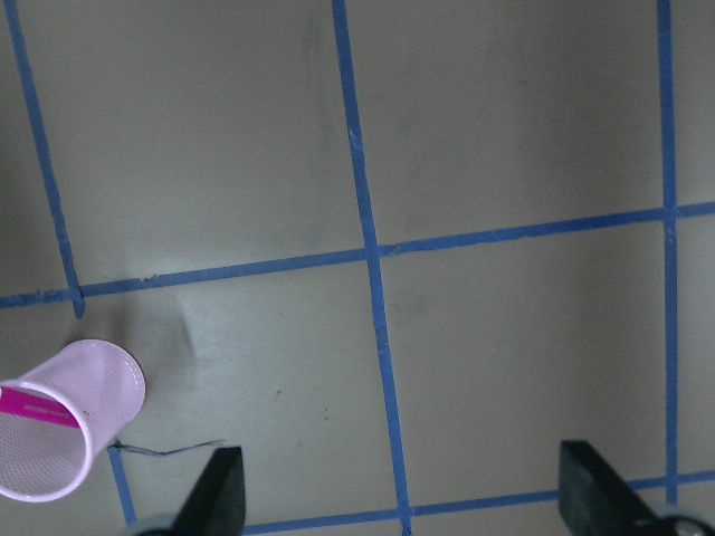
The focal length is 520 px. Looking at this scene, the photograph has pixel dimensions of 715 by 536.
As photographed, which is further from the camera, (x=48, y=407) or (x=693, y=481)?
(x=693, y=481)

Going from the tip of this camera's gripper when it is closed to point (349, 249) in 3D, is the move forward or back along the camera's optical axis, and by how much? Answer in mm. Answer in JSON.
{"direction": "forward", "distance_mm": 259}

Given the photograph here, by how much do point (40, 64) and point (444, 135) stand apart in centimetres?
31.3

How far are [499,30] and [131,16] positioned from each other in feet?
0.90

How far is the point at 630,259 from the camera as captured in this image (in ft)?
1.38

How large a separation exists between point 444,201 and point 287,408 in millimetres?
219

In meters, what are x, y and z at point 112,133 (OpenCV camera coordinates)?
(-0.192, -0.105, 0.403)

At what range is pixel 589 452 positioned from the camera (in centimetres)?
13.5

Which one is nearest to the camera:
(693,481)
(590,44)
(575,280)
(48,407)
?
(48,407)

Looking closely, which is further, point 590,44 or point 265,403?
point 265,403

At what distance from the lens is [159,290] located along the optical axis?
427 millimetres

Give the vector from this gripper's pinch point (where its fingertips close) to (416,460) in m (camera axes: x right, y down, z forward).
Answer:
(0.038, 0.111, 0.296)

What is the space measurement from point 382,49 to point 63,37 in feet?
0.79

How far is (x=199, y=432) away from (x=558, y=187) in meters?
0.36

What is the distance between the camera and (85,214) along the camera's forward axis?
41.5 cm

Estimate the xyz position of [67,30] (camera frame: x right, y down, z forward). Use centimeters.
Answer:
(-22.0, -17.9, 38.8)

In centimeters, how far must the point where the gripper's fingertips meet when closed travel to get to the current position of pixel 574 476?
5.1

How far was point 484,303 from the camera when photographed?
1.403 ft

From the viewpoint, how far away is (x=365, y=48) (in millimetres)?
390

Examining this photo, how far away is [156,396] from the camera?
17.55 inches

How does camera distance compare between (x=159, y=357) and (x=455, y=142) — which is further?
(x=159, y=357)

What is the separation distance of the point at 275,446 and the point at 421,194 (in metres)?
0.25

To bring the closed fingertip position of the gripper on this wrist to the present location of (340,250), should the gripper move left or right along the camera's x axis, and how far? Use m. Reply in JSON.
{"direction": "left", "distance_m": 0.028}

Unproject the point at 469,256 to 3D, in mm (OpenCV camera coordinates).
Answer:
(89, -10, 420)

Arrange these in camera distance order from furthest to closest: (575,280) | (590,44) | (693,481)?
1. (693,481)
2. (575,280)
3. (590,44)

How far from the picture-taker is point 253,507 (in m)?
0.47

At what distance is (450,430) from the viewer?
1.476 feet
